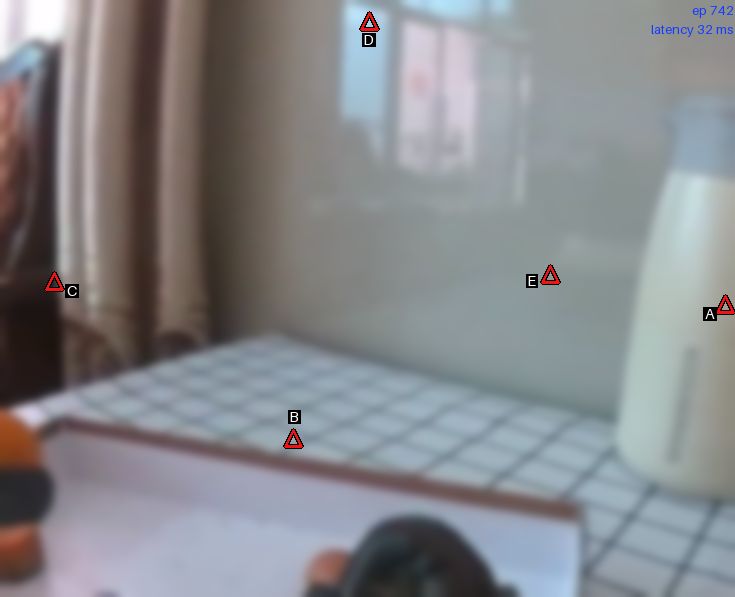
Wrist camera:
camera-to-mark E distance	60.8 cm
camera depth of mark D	70.1 cm
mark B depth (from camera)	52.4 cm
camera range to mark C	88.6 cm
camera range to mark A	40.7 cm
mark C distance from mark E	64.6 cm
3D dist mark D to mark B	44.0 cm
